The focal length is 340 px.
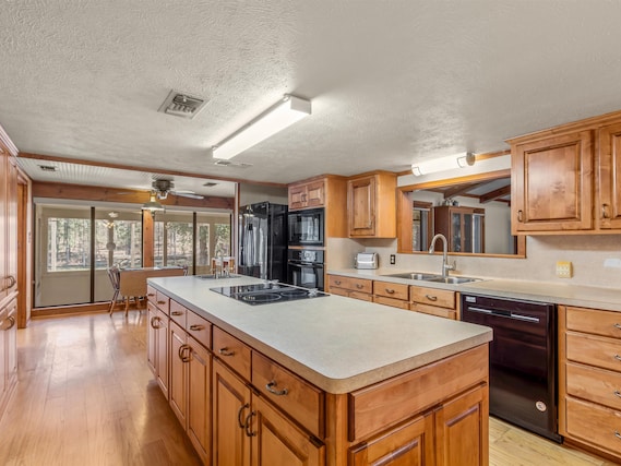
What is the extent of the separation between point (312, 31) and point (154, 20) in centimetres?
58

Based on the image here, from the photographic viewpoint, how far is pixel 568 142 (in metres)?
2.35

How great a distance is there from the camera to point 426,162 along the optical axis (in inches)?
135

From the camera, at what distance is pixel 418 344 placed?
1212mm

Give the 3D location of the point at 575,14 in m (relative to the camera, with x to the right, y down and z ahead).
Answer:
(0.93, -0.77, 1.21)

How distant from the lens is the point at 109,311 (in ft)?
19.0

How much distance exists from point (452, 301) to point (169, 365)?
7.05 feet

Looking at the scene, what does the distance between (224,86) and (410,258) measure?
9.33 feet

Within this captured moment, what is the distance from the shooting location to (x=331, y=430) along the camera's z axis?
0.94 metres

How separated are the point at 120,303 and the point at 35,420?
4204mm

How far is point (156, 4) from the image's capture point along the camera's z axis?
114cm

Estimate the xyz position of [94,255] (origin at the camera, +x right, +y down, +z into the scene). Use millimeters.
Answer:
(-4157, 441, 6498)

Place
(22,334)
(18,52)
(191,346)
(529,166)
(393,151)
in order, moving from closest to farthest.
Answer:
(18,52), (191,346), (529,166), (393,151), (22,334)

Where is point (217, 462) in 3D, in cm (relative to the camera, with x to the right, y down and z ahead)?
(-43, 106, 157)

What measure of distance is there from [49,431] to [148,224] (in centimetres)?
511

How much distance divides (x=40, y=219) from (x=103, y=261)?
1242 mm

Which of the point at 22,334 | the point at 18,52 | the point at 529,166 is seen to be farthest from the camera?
the point at 22,334

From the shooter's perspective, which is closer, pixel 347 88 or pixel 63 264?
pixel 347 88

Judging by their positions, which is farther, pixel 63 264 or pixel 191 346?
pixel 63 264

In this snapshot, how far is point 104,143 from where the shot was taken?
2.80m

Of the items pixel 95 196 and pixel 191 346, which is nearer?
pixel 191 346

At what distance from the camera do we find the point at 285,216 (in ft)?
15.7

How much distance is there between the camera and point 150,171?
384 cm
